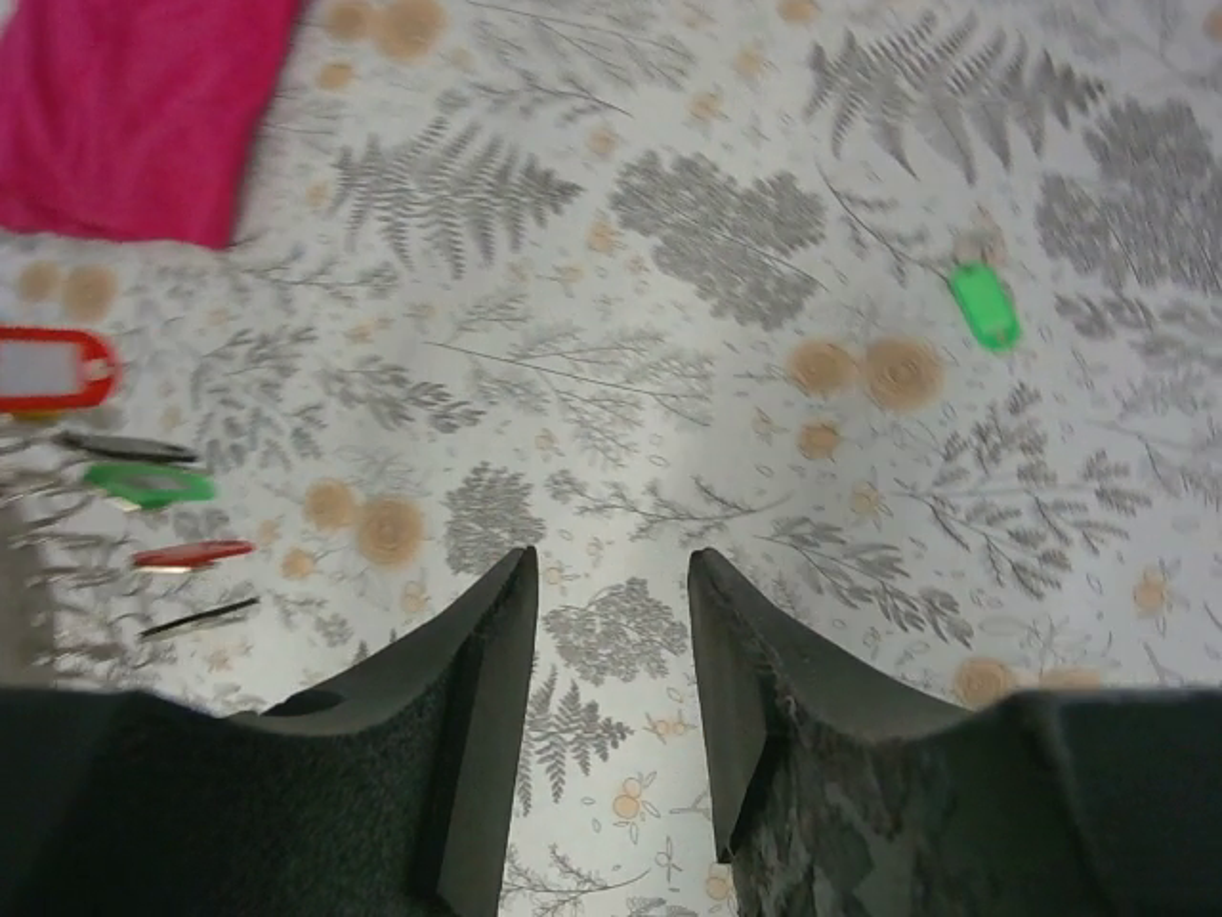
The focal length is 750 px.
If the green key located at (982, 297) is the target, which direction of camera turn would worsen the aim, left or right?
left
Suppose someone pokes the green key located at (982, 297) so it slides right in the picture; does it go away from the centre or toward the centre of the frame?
away from the centre
